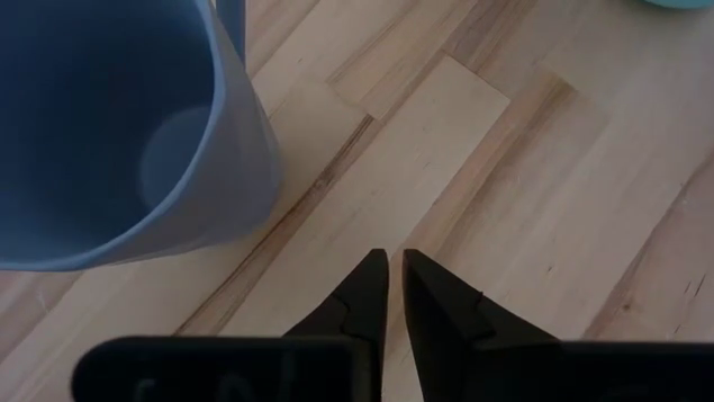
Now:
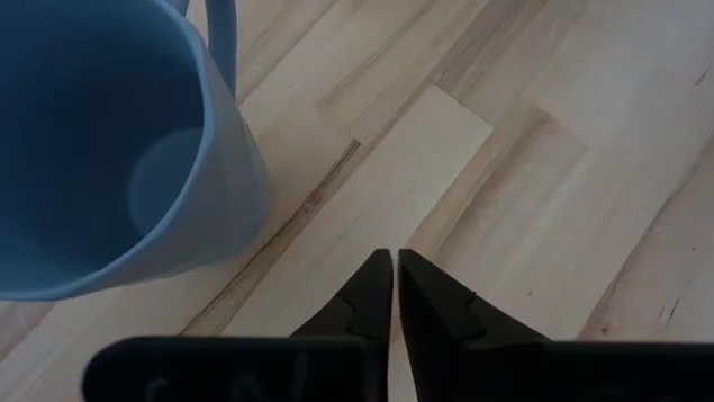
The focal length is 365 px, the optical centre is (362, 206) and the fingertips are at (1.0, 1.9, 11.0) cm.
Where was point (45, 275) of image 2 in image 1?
[48, 246]
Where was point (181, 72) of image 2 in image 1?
[190, 41]
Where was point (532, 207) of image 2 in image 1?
[551, 182]
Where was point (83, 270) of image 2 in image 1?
[88, 244]
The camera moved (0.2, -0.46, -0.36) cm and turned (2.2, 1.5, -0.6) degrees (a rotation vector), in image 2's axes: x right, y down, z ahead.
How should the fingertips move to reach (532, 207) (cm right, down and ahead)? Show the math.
In image 1: (551, 182)
Lens distortion: small
With the camera's turn undone = (551, 182) rotated by (-2.2, -1.5, 0.6) degrees = (539, 198)
Parallax in y = 198 - 207 = -9 px, too small to triangulate
Estimated depth ≈ 18.4 cm
Right of the camera = (x - centre x) * depth / focal length = (532 - 362) * 18.4 / 365 = 8.6 cm
Down from the camera = (y - centre y) * depth / focal length = (207 - 206) * 18.4 / 365 = 0.1 cm
From the fingertips = (right, down, depth) - fingertips = (8.6, 0.1, 18.4) - (1.0, 1.9, 11.0) = (7.6, -1.8, 7.4) cm
Is that point where the fingertips would close? no
